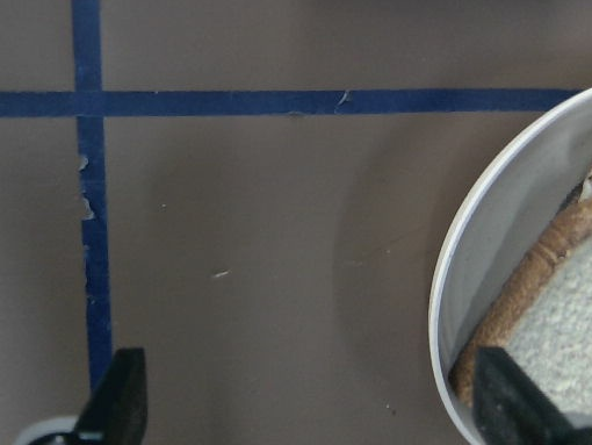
distance from fingertips to the bread (centimeters): 13.6
